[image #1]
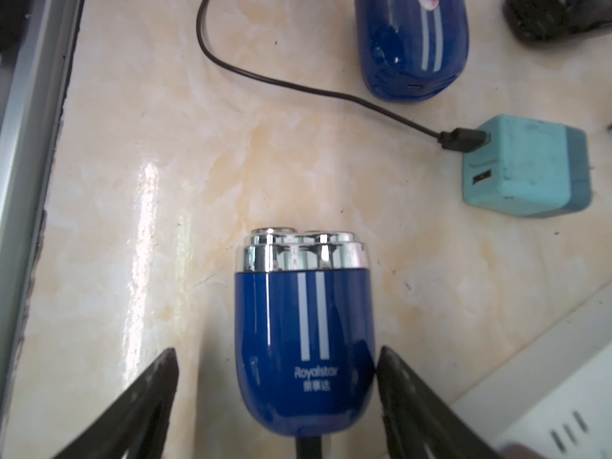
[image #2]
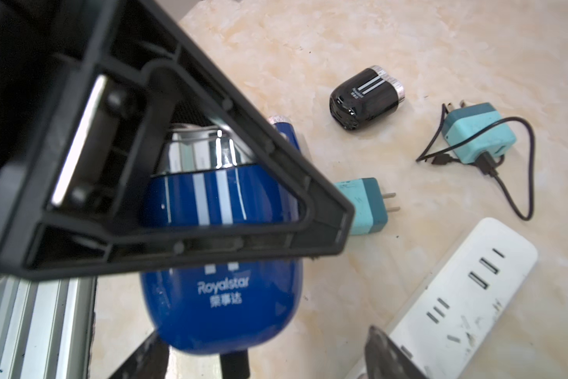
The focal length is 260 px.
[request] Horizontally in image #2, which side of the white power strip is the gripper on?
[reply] left
